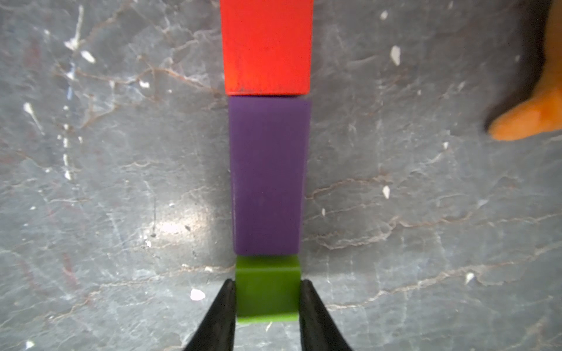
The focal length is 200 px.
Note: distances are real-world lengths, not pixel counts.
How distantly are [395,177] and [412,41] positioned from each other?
54mm

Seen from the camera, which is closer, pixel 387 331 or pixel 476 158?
pixel 476 158

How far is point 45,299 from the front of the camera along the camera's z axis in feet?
0.335

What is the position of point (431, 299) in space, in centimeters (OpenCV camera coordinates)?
(9.6, 7.0, 11.9)

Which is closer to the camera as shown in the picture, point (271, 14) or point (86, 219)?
point (271, 14)

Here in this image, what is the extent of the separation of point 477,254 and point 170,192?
17.0cm

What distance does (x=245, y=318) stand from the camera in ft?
0.288

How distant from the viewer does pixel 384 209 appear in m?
0.101

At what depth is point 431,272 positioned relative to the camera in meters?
0.114

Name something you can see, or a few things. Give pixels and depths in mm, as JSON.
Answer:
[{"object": "green square block", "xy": [267, 289], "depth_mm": 86}]

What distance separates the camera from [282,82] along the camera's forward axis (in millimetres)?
67

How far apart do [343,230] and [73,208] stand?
129mm

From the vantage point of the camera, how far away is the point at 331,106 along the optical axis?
0.085m

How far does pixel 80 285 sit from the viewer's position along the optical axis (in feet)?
0.332

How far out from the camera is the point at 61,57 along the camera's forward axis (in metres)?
0.074

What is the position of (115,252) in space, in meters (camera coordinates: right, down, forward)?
(-0.077, 0.035, 0.097)

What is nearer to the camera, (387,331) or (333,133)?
(333,133)

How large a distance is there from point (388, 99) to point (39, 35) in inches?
5.43
